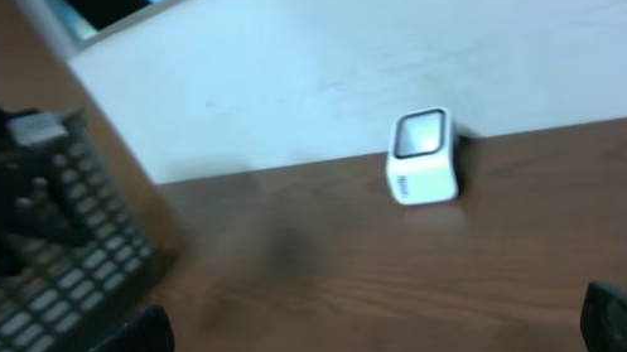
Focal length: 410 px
Query: Distance of the white barcode scanner at (421, 169) from the gripper fingertips?
A) 18.5 cm
B) 42.1 cm
C) 27.9 cm
Result: B
